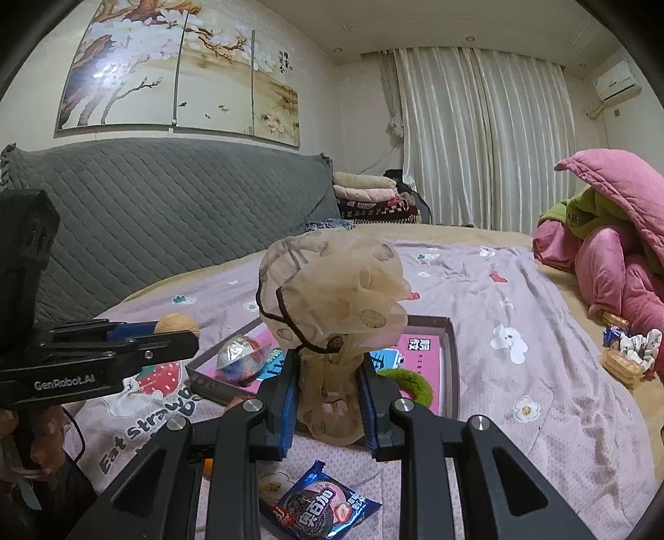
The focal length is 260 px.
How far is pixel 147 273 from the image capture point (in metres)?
0.683

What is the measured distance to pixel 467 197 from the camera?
2.294 meters

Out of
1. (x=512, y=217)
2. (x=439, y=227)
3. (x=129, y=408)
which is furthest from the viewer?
(x=512, y=217)

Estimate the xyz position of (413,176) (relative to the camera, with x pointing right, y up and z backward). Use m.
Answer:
(0.911, 1.237, -2.470)

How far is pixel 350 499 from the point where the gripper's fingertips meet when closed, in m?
0.108

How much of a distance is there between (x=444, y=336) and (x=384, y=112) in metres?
2.962

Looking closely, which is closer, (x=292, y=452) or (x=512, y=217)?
(x=292, y=452)

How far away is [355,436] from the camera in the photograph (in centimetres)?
10.8

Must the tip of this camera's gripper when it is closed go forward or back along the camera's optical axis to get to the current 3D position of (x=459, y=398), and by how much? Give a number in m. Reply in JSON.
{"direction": "forward", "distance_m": 0.060}

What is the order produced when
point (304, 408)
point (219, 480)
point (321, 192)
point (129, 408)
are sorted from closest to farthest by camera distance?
point (219, 480)
point (304, 408)
point (129, 408)
point (321, 192)

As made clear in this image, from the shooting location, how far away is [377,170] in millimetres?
2632

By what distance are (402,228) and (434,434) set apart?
152.5cm

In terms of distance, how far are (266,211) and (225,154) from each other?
37.0 centimetres

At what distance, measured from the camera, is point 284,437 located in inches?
2.67

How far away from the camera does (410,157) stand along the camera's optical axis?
2397mm

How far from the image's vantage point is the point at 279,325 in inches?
4.07

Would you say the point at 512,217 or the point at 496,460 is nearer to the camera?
the point at 496,460

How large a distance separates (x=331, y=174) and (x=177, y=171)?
1.406 meters

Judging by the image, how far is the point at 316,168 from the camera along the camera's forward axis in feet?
5.713

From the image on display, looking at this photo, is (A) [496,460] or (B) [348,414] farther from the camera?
(B) [348,414]

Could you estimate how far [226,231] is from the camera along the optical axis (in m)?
1.008

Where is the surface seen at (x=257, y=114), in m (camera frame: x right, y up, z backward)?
(-0.482, 1.173, -1.348)

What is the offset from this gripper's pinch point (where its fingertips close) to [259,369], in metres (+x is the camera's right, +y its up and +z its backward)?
(-0.088, -0.060, -0.166)

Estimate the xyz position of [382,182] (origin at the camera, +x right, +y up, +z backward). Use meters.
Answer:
(0.418, 0.868, -1.882)

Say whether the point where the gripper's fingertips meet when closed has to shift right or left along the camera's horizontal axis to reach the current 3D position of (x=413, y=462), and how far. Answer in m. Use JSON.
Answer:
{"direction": "right", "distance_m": 0.020}

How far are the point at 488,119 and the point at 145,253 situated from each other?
308.5 centimetres

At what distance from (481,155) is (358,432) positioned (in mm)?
2912
